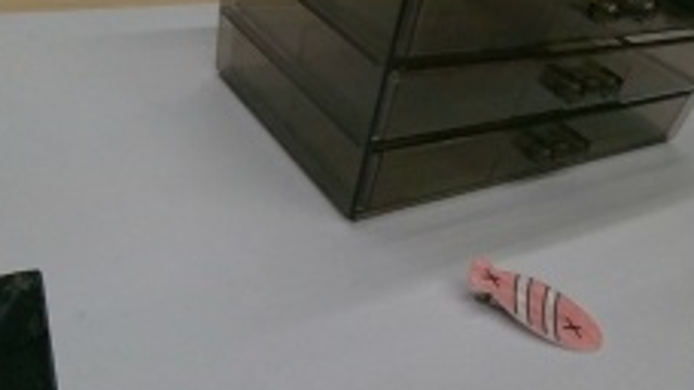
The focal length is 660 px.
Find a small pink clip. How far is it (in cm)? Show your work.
Pixel: (549, 312)
Edge pixels: (472, 264), (597, 345)
Size in pixels = √((597 - 472)² + (345 - 264)²) = 149 px
Actual size ≈ 5.7 cm
Distance = focal length × actual size / size in pixels = 660 × 5.7 / 149 = 25.2 cm
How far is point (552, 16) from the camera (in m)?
0.261
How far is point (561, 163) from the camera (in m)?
0.339
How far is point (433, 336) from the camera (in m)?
0.240
